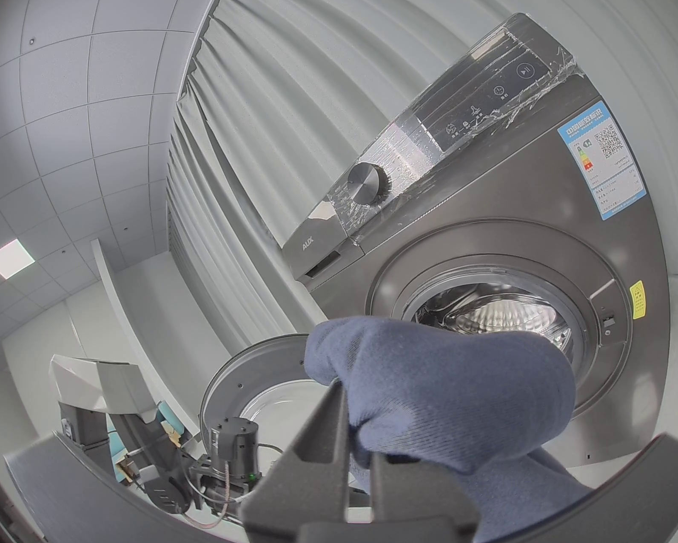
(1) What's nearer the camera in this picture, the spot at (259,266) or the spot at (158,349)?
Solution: spot at (259,266)
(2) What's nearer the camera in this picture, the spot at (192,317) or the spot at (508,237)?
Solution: spot at (508,237)
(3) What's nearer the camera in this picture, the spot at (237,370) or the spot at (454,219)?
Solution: spot at (454,219)
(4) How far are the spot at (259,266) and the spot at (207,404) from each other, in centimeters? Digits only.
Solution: 111.9
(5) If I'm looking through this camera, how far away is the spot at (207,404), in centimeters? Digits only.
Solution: 36.5
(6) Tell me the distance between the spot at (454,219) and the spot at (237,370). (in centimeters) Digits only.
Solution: 43.8
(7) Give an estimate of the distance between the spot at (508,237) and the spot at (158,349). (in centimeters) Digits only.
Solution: 435.3
